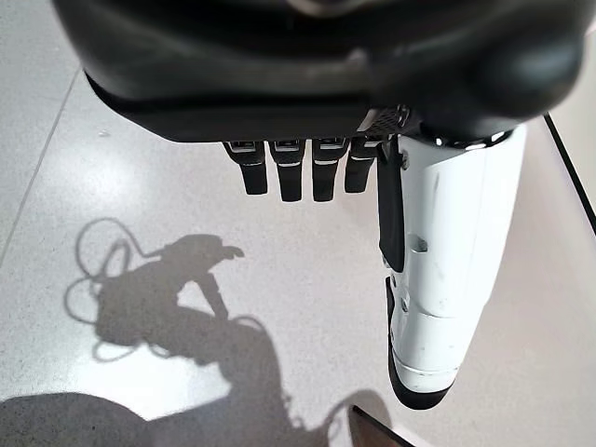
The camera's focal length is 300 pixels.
**Question:** By what amount is the spot at (578,155) deeper than the spot at (523,276)?
(A) 86.7 cm (B) 22.9 cm (C) 35.7 cm (D) 55.6 cm
**Answer:** C

**Question:** How far from the spot at (99,165) is the spot at (142,228)?
(A) 15.0 cm (B) 7.4 cm
**Answer:** A

**Question:** Please tell me the depth of the spot at (119,318) as seen from the camera.
(A) 84.6 cm (B) 48.6 cm
**Answer:** B

**Question:** Give me the range from the camera to the spot at (30,144).
(A) 53.4 cm (B) 27.5 cm
**Answer:** A

**Question:** How far is it from the spot at (578,155) over to the spot at (267,372)?
(A) 258.5 cm (B) 103.6 cm (C) 163.7 cm (D) 408.4 cm
**Answer:** C

**Question:** I'd like the distance from the camera to the spot at (267,372).
(A) 54.7 cm (B) 21.3 cm (C) 34.1 cm (D) 13.3 cm
**Answer:** A

